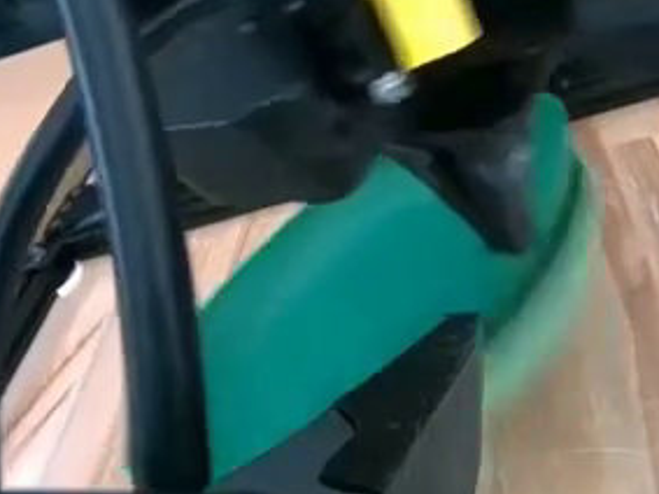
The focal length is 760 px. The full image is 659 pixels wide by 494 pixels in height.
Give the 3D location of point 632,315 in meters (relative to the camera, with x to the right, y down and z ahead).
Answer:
(0.149, 0.035, 0.354)

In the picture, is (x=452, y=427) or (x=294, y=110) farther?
(x=294, y=110)

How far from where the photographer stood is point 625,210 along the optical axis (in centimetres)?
40.9

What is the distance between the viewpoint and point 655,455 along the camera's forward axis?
0.294 meters

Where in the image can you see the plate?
[378,299]

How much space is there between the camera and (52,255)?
1.989 feet

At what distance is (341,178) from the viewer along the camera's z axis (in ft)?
0.529

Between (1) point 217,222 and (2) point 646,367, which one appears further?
(1) point 217,222

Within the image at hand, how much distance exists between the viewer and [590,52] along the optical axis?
6.26 inches

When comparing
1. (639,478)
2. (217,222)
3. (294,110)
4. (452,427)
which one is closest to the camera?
(452,427)

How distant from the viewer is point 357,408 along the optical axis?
76 mm

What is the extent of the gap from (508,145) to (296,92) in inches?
3.83

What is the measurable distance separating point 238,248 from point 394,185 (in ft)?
0.602

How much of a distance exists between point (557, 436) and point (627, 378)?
0.139 feet

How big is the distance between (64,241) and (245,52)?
19.70 inches

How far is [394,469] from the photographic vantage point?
0.210 feet

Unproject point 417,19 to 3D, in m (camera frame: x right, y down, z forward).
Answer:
(0.017, -0.044, 0.144)

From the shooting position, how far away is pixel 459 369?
0.280 ft
